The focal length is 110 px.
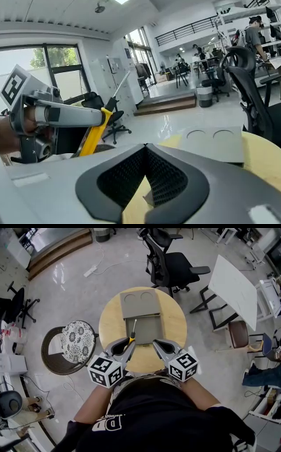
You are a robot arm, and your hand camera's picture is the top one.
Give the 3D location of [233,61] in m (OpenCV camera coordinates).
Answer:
(0.631, -0.321, 0.538)

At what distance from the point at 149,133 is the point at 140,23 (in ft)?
10.122

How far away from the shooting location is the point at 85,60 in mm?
2611

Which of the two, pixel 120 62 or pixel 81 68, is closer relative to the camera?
pixel 81 68

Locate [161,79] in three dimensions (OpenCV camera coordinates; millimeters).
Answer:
(948, -1504, 4794)

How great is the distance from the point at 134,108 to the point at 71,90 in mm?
1898

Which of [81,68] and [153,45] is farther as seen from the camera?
[153,45]

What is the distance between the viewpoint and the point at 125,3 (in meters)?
1.809

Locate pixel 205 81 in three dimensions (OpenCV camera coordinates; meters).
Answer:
(1.642, -0.737, 2.416)

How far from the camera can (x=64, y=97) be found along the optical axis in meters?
2.447

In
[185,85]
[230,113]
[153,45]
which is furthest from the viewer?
[153,45]

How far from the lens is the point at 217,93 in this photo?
2.392m

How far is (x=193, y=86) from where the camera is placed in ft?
11.135

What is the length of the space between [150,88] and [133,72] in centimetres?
141.2

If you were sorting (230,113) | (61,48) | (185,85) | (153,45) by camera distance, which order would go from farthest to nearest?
(153,45), (185,85), (61,48), (230,113)

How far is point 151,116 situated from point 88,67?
215.8 centimetres

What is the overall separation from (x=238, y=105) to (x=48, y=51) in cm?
441.8

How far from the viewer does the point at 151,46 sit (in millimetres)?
4371

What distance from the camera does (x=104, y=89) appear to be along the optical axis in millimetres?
2696

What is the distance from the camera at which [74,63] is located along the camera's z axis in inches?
104.97

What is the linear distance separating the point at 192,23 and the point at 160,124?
471.1 centimetres

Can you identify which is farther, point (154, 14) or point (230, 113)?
point (154, 14)

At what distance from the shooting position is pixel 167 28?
3973 millimetres
